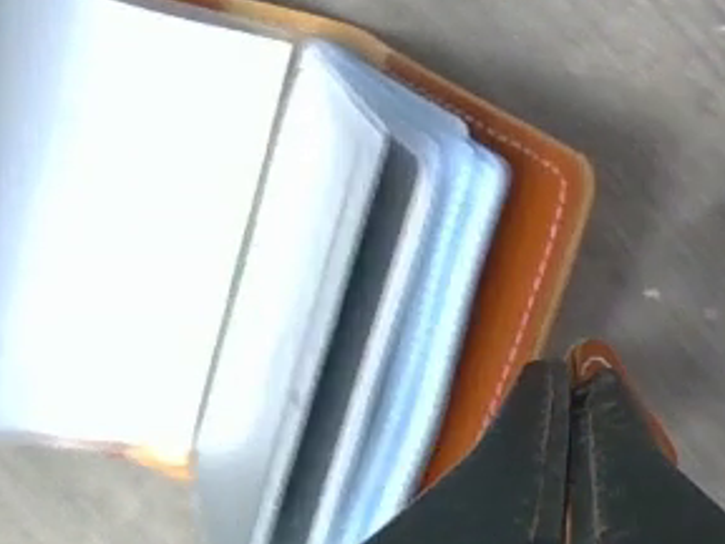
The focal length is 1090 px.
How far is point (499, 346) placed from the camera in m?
0.182

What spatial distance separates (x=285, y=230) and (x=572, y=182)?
0.173 feet

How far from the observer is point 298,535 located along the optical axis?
0.189 m

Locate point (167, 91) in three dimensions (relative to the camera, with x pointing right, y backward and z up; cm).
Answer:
(-3.4, -21.0, 3.3)

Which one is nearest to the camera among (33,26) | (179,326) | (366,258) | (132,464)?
(366,258)

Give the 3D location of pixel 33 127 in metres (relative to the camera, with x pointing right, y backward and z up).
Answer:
(-0.056, -0.208, 0.026)

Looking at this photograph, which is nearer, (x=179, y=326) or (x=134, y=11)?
(x=134, y=11)

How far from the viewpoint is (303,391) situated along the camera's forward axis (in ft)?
0.621

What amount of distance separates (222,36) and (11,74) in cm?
3.6

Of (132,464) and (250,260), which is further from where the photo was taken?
(132,464)

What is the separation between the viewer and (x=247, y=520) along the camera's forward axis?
202 mm

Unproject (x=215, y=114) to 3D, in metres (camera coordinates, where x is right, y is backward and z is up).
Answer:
(-0.026, -0.212, 0.029)

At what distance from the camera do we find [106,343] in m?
0.227

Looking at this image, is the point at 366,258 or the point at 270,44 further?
the point at 270,44

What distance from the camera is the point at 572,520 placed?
91 millimetres

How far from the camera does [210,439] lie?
0.741 ft

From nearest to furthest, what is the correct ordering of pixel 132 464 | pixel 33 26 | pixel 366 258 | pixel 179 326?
pixel 366 258
pixel 33 26
pixel 179 326
pixel 132 464

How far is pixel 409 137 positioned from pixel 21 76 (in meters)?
0.076

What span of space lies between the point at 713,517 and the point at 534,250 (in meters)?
0.104

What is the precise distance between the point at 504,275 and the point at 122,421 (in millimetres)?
91

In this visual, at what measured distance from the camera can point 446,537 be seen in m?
0.087

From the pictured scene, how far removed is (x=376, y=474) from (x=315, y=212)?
1.86 inches

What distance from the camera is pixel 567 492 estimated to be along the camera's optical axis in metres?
0.097
